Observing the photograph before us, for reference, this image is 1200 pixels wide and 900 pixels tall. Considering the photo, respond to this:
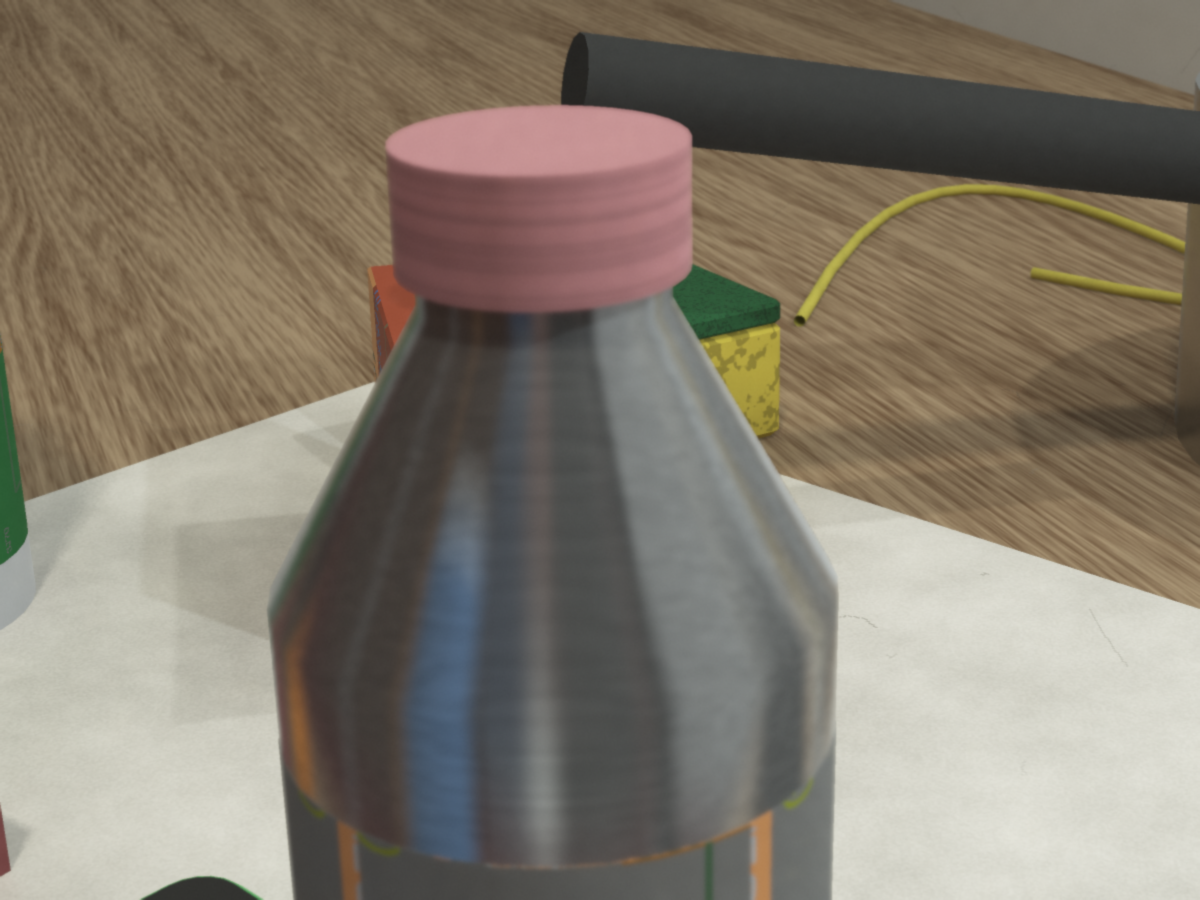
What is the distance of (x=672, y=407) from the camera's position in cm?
19.4

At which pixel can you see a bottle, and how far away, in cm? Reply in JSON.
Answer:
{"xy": [553, 560], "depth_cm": 18.8}

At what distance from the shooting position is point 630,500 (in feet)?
0.622

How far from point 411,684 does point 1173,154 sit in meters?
0.329

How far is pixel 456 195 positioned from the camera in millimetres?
185

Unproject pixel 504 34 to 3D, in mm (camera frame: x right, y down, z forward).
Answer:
(-54, -236, 1132)

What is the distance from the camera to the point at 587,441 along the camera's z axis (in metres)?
0.189

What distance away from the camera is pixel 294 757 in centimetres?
20.6

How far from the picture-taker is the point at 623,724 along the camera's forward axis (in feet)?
0.613

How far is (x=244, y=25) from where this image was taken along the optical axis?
117.8cm

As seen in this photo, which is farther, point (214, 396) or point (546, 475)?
point (214, 396)

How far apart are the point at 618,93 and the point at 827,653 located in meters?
0.244

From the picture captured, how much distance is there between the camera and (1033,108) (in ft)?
1.499

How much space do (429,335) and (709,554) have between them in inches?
1.37

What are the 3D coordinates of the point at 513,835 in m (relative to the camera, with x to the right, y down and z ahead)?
(-0.008, 0.037, 0.191)

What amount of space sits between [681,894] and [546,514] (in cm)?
4.1

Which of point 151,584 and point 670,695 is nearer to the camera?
point 670,695

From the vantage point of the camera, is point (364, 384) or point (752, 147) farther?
point (364, 384)
